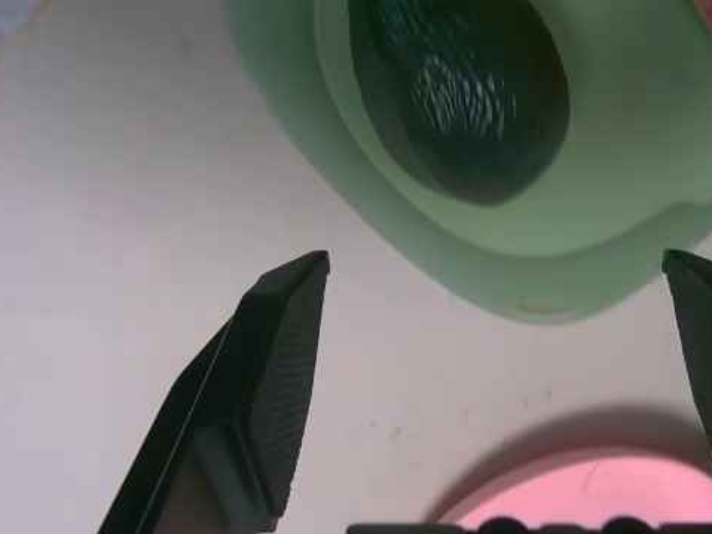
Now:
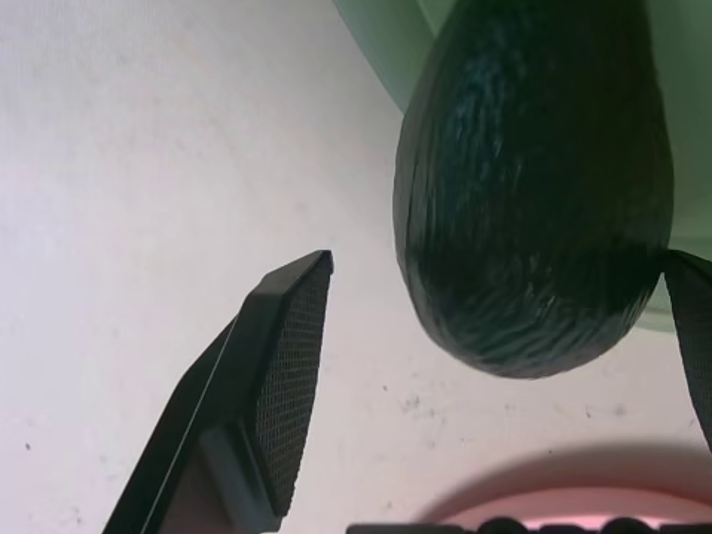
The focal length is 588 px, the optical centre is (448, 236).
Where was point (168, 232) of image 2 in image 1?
[176, 349]
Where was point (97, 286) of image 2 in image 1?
[113, 411]
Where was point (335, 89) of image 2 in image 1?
[301, 211]
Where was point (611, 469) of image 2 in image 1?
[552, 447]
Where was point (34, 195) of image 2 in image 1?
[53, 346]
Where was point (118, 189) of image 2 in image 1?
[130, 324]
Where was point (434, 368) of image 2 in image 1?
[406, 403]
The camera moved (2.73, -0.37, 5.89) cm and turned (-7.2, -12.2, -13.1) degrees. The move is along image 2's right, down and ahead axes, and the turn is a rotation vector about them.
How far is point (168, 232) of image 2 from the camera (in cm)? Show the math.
In image 1: (176, 349)
Lens distortion: small
Without the rotation = (176, 349) rotated by (7.2, 12.2, 13.1) degrees = (309, 223)
Shift in x = 309 − 168 = 141 px
Pixels from centre = 309 − 448 = -139 px
Depth = (focal length × move right − pixels from centre × move ahead) / shift = (588 × 2.73 − (-139) × 5.89) / 141 = (1605.24 − (-818.71)) / 141 = 2423.95 / 141 = 17.2 cm
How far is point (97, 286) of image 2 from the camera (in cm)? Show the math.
In image 1: (113, 411)
Lens distortion: small
Without the rotation = (113, 411) rotated by (7.2, 12.2, 13.1) degrees = (248, 264)
Shift in x = 248 − 97 = 151 px
Pixels from centre = 248 − 448 = -200 px
Depth = (focal length × move right − pixels from centre × move ahead) / shift = (588 × 2.73 − (-200) × 5.89) / 151 = (1605.24 − (-1178)) / 151 = 2783.24 / 151 = 18.4 cm
